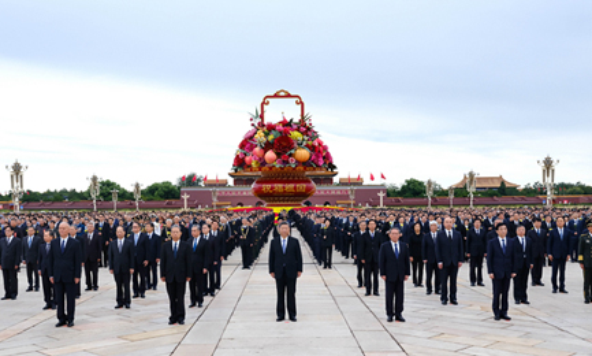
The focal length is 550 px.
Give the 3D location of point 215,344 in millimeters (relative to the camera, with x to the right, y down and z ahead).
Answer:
(-1290, 2651, 8773)

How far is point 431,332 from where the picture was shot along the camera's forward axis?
9.78 meters

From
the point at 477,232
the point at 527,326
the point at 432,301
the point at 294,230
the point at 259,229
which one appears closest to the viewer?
the point at 527,326

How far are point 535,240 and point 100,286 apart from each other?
12292 mm

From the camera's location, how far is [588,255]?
12.6 m

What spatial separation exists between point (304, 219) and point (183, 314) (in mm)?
23355

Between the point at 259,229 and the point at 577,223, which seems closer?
the point at 577,223

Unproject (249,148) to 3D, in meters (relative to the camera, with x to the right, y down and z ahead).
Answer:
(-4.08, -2.55, 48.16)

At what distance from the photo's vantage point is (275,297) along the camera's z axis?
13.6 metres

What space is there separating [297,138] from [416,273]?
31.7 meters

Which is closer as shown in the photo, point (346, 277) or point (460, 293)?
point (460, 293)

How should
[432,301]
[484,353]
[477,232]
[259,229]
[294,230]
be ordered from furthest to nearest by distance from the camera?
[294,230] > [259,229] > [477,232] > [432,301] > [484,353]

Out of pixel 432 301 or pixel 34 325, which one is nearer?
pixel 34 325

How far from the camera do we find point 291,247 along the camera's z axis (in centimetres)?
1068

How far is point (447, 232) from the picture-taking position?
1333 centimetres

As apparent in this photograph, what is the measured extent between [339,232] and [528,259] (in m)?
11.1

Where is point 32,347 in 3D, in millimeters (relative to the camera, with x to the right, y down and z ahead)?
(-4302, 2754, 8888)

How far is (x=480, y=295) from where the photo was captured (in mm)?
14412

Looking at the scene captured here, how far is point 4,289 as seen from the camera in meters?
15.0

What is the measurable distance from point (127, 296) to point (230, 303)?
234 centimetres

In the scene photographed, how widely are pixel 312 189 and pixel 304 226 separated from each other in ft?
53.4

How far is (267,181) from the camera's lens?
47.7m

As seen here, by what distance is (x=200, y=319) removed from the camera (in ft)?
35.6
